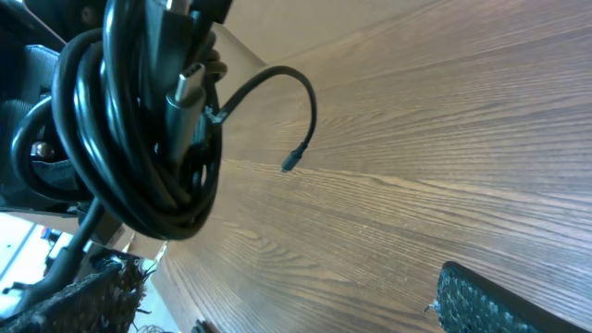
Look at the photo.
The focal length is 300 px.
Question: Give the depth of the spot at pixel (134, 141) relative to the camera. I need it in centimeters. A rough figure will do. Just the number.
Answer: 8

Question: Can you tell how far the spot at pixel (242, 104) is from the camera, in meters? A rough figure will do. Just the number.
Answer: 1.06

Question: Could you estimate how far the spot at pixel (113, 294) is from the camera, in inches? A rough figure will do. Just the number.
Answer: 3

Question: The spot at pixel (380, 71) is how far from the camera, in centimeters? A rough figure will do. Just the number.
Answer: 59

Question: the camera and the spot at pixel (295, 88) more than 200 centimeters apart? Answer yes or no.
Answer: no

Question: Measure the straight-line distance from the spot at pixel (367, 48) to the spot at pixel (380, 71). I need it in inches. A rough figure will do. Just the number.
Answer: 4

